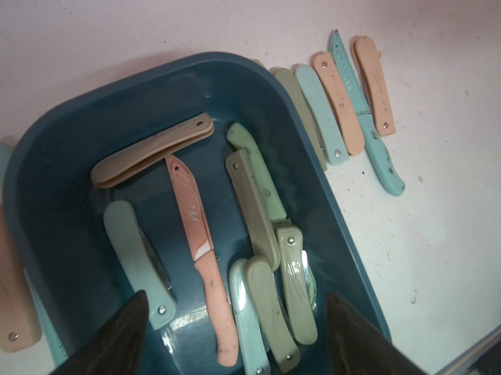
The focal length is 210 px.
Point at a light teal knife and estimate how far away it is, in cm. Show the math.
Location: (392, 182)
Opposite edges: (329, 40), (398, 196)
Size in pixels = sqrt((398 - 329)**2 + (196 - 40)**2) = 171 px
True size ~ 16.2 cm
Distance = focal length * true size / size in pixels = 210 * 16.2 / 171 = 19.9 cm
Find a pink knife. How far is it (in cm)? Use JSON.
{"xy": [181, 177], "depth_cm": 17.0}
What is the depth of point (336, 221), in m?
0.138
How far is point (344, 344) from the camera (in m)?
0.078
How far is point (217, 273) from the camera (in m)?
0.169
